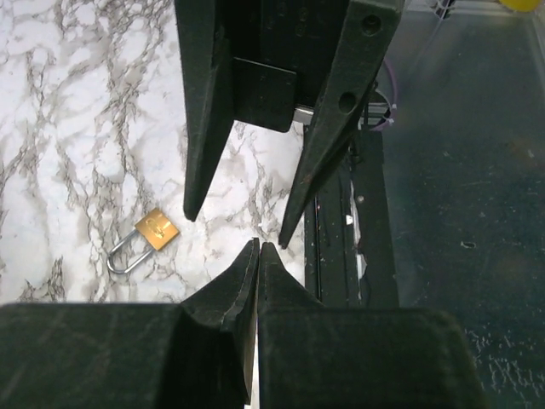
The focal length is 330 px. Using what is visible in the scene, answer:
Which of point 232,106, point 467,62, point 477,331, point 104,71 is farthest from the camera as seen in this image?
point 467,62

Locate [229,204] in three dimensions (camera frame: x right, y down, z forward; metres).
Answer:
(-0.075, -0.007, 0.556)

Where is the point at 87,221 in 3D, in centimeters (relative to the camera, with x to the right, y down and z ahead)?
(-30.0, 2.0, 52.9)

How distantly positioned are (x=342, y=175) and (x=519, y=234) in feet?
1.073

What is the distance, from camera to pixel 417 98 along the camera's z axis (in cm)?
65.1

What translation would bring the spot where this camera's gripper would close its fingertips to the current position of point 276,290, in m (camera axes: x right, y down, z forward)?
(0.007, 0.003, -0.059)

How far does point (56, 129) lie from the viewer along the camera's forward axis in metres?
0.575

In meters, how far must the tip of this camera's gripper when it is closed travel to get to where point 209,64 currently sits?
0.091

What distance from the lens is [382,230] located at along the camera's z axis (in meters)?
0.561

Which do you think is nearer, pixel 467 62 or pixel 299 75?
pixel 299 75

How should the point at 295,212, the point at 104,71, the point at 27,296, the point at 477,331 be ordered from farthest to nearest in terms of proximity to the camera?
the point at 104,71 > the point at 477,331 > the point at 27,296 > the point at 295,212

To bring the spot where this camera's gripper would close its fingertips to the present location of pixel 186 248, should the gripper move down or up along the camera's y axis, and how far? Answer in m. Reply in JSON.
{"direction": "down", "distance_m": 0.044}

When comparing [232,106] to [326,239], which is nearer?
[232,106]

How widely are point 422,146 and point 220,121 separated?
1.738 ft

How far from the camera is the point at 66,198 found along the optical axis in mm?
538

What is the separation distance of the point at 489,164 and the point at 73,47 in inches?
32.19

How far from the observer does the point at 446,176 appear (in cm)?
60.2

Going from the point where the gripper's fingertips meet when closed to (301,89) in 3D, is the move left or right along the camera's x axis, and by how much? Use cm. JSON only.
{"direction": "right", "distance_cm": 2.2}

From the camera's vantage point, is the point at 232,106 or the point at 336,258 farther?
the point at 336,258

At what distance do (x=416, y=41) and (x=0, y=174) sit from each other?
822 mm

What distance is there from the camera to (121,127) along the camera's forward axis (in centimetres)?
58.6

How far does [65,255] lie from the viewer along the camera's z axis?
1.673 feet

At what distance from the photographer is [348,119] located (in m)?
0.160

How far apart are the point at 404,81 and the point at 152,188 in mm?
526

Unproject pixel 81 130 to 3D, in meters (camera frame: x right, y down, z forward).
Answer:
(-0.338, -0.136, 0.578)

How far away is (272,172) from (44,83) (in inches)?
17.60

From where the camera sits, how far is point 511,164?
62.1 cm
